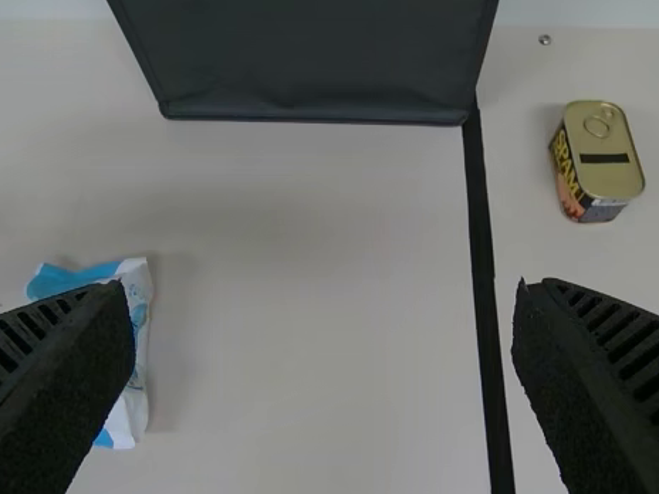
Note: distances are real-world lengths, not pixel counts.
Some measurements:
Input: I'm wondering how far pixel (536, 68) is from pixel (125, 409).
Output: 0.487 m
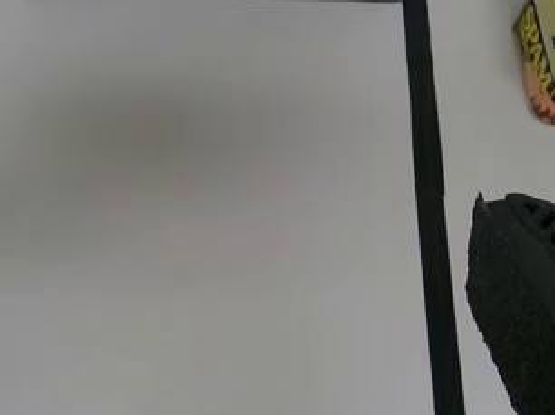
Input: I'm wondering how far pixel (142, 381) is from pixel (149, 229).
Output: 0.094 m
